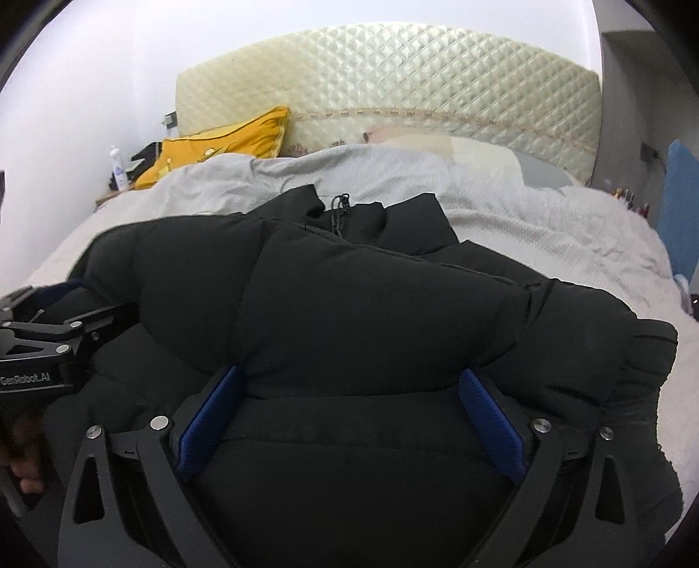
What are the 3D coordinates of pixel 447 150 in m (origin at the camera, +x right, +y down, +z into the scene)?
(0.235, -0.330, 0.532)

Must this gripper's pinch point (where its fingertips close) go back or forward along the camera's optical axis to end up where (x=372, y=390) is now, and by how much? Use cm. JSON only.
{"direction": "back", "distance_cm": 2.2}

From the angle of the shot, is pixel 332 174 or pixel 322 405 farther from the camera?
pixel 332 174

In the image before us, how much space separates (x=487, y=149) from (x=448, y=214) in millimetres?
359

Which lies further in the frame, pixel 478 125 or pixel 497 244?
pixel 478 125

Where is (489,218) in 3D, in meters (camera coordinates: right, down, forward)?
(0.212, -0.109, 0.345)

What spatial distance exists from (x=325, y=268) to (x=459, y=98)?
2.954 feet

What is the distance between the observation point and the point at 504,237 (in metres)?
0.322

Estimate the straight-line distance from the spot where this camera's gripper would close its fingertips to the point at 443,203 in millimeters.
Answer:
330

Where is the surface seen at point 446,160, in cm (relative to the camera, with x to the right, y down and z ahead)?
(19.0, -25.1, 44.1)

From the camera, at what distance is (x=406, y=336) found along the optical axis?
0.341ft

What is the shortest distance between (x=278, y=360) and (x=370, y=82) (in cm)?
94.7

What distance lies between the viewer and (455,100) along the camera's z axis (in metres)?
0.656

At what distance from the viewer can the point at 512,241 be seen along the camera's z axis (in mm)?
316

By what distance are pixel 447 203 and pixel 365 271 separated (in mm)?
320

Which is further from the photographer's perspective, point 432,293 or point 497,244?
point 497,244

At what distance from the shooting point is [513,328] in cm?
10.1

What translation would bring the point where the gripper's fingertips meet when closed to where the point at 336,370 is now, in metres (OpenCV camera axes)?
(-0.005, -0.005, -0.022)

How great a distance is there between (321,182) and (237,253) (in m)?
0.357

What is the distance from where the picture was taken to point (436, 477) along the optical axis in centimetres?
6.8

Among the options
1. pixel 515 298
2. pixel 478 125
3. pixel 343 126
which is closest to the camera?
pixel 515 298

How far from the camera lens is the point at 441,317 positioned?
0.104m

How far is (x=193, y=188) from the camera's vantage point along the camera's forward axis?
0.452 metres

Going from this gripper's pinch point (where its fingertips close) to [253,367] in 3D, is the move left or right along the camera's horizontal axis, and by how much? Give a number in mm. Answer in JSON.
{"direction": "left", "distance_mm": 43}

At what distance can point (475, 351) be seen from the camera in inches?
4.12

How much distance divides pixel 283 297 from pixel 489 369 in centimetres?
9.6

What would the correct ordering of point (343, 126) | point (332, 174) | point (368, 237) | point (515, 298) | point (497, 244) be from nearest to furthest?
1. point (515, 298)
2. point (368, 237)
3. point (497, 244)
4. point (332, 174)
5. point (343, 126)
